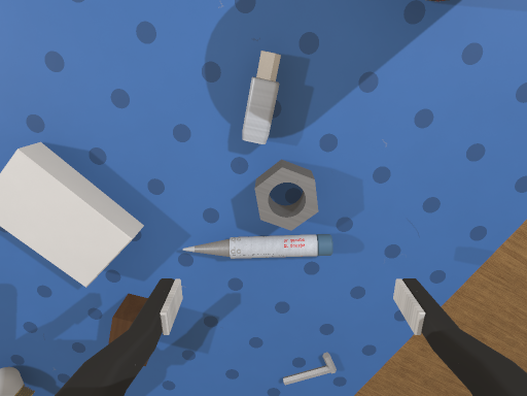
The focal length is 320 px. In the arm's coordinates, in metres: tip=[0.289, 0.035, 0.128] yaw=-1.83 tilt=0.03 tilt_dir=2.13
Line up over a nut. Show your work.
Nut: at (286, 211)
Going straight down, the gripper lands at: (281, 203)
Gap right in the picture ≈ 0.003 m
Gap up in the picture ≈ -0.002 m
Picture right, in the arm's axes = (cos(yaw), sin(yaw)) = (cos(-1.83), sin(-1.83)) = (-0.256, -0.967)
Picture up, in the arm's axes = (-sin(yaw), cos(yaw)) = (0.967, -0.256)
Move = gap right × picture right + gap up × picture up = 0.003 × (-0.256, -0.967) + (-0.002) × (0.967, -0.256) = (-0.003, -0.002) m
New position = tip + move = (0.289, 0.035) + (-0.003, -0.002) = (0.286, 0.033) m
Distance to move = √((-0.003)² + (-0.002)²) = 0.004 m
Lined up to begin with (within 0.02 m)? 0.004 < 0.02, so yes
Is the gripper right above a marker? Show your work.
Marker: at (269, 246)
Going straight down, the gripper lands at: (281, 203)
Gap right in the picture ≈ -0.009 m
Gap up in the picture ≈ -0.028 m
Picture right, in the arm's axes = (cos(yaw), sin(yaw)) = (cos(-1.83), sin(-1.83)) = (-0.256, -0.967)
Picture up, in the arm's axes = (-sin(yaw), cos(yaw)) = (0.967, -0.256)
Move = gap right × picture right + gap up × picture up = -0.009 × (-0.256, -0.967) + (-0.028) × (0.967, -0.256) = (-0.025, 0.016) m
New position = tip + move = (0.289, 0.035) + (-0.025, 0.016) = (0.264, 0.051) m
Distance to move = √((-0.025)² + 0.016²) = 0.030 m
Lined up (within 0.02 m)? 0.030 ≥ 0.02, so no
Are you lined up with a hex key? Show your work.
Hex key: at (312, 372)
Going straight down, the gripper lands at: (281, 203)
Gap right in the picture ≈ 0.031 m
Gap up in the picture ≈ -0.158 m
Picture right, in the arm's axes = (cos(yaw), sin(yaw)) = (cos(-1.83), sin(-1.83)) = (-0.256, -0.967)
Picture up, in the arm's axes = (-sin(yaw), cos(yaw)) = (0.967, -0.256)
Move = gap right × picture right + gap up × picture up = 0.031 × (-0.256, -0.967) + (-0.158) × (0.967, -0.256) = (-0.161, 0.010) m
New position = tip + move = (0.289, 0.035) + (-0.161, 0.010) = (0.128, 0.045) m
Distance to move = √((-0.161)² + 0.010²) = 0.161 m
Lined up (within 0.02 m)? 0.161 ≥ 0.02, so no
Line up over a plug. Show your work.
Plug: at (261, 99)
Going straight down, the gripper lands at: (281, 203)
Gap right in the picture ≈ -0.014 m
Gap up in the picture ≈ 0.072 m
Picture right, in the arm's axes = (cos(yaw), sin(yaw)) = (cos(-1.83), sin(-1.83)) = (-0.256, -0.967)
Picture up, in the arm's axes = (-sin(yaw), cos(yaw)) = (0.967, -0.256)
Move = gap right × picture right + gap up × picture up = -0.014 × (-0.256, -0.967) + 0.072 × (0.967, -0.256) = (0.073, -0.005) m
New position = tip + move = (0.289, 0.035) + (0.073, -0.005) = (0.362, 0.030) m
Distance to move = √(0.073² + (-0.005)²) = 0.073 m
Lined up to begin with (within 0.02 m)? 0.073 ≥ 0.02, so no
